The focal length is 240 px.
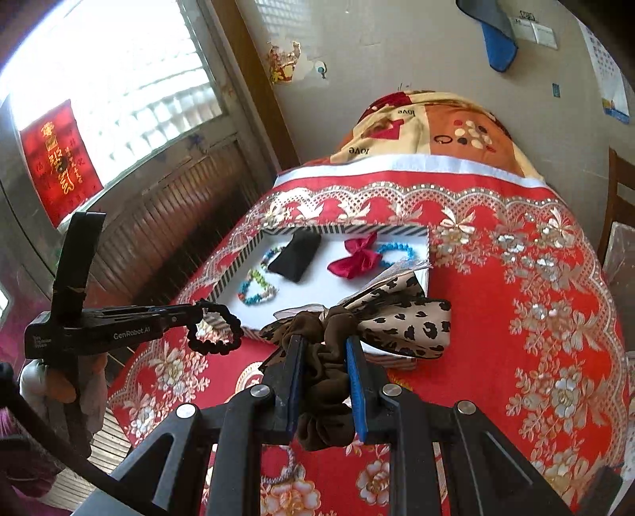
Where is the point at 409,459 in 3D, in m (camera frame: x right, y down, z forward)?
(0.023, 0.046, 0.048)

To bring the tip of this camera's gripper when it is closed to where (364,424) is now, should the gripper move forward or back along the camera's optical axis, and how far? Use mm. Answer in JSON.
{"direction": "back", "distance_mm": 63}

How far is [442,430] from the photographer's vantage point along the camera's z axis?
6.0cm

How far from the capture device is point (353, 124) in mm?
742

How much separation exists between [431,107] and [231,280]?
0.73 m

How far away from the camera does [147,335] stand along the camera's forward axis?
144 mm

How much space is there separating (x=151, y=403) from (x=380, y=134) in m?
0.77

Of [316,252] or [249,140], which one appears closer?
[316,252]

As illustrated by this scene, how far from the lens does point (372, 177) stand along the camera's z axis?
504 mm

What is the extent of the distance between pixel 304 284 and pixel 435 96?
0.68 meters

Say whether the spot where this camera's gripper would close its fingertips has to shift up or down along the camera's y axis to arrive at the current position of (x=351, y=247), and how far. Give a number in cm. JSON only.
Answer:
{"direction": "up", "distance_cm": 9.3}

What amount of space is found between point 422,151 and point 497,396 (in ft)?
1.67

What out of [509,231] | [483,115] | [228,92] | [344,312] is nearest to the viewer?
[344,312]

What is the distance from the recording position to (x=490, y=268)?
30.4cm

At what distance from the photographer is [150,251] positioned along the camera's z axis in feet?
1.72

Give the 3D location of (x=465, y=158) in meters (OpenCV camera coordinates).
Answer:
(0.318, -0.270, 0.416)

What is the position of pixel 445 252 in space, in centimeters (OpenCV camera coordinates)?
(20.0, -4.6, 35.4)

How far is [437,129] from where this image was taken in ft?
1.67

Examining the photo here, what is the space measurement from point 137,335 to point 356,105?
2.894ft

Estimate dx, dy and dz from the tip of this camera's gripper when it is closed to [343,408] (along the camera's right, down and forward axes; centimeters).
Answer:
(1.0, 2.1, -2.9)

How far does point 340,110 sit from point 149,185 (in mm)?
668

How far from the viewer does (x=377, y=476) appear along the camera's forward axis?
17.6 cm

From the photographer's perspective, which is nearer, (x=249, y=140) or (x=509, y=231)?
(x=509, y=231)

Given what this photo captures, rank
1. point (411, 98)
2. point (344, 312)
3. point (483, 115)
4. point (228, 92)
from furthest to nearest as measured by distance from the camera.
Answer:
point (228, 92), point (411, 98), point (483, 115), point (344, 312)

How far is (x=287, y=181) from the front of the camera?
629 mm

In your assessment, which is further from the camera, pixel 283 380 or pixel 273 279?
pixel 273 279

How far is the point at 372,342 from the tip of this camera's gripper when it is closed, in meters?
0.03
